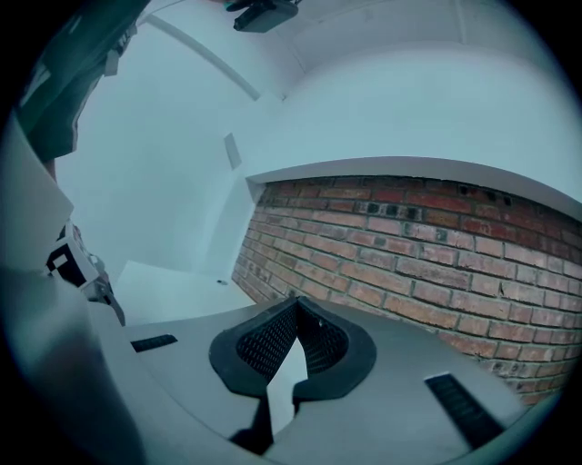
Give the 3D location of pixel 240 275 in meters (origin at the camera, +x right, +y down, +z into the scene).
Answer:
(-0.324, 0.267, 0.790)

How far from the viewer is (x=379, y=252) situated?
0.392 meters

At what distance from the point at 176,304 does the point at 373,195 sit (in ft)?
2.688

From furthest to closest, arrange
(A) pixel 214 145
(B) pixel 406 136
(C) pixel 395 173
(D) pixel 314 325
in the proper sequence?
1. (A) pixel 214 145
2. (C) pixel 395 173
3. (B) pixel 406 136
4. (D) pixel 314 325

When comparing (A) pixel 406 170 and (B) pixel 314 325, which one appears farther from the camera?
(A) pixel 406 170

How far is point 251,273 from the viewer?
732 mm

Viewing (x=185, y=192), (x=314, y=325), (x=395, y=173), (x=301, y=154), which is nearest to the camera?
(x=314, y=325)

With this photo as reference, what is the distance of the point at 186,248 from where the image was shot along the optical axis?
2.334 ft

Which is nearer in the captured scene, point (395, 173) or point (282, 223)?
point (395, 173)

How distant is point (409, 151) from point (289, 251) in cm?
57.0

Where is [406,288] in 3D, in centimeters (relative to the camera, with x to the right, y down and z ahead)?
(32.4, 16.1, 31.2)

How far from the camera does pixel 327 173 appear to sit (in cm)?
52.4

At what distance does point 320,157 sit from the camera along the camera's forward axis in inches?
18.80

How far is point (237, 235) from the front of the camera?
0.865 metres

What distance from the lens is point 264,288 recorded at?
0.642 m

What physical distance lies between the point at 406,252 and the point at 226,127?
4.062 feet

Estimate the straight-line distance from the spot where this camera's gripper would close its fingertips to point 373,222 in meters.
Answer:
0.436

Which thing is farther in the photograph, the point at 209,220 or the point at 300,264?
the point at 209,220

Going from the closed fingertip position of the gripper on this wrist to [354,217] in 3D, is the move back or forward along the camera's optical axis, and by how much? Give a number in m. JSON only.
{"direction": "forward", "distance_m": 0.373}

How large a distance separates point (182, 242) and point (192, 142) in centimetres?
63.9

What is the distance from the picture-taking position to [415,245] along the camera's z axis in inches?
13.01

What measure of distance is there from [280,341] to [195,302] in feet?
1.844

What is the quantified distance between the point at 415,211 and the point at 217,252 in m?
0.984

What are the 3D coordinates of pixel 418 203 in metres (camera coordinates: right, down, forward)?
(0.403, -0.091, 0.349)

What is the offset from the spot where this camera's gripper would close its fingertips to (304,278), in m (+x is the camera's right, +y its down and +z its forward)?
(0.049, 0.131, 0.423)

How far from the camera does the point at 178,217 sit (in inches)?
26.79

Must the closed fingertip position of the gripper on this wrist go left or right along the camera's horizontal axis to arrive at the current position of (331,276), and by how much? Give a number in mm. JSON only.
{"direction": "right", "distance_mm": 141}
